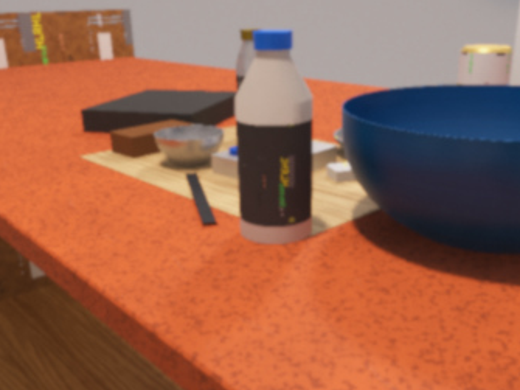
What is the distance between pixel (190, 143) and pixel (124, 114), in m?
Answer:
0.25 m.
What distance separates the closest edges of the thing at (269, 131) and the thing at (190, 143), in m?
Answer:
0.18 m.
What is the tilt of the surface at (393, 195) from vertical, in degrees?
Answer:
26 degrees.
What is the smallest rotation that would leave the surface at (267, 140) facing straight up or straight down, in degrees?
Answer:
90 degrees.
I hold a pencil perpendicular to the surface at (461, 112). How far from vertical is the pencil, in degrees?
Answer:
81 degrees.
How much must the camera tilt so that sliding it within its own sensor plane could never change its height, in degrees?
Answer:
72 degrees.
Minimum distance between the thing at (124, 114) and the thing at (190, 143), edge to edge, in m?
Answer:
0.10 m.
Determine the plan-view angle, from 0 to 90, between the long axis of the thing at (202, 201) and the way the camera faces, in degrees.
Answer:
12 degrees.
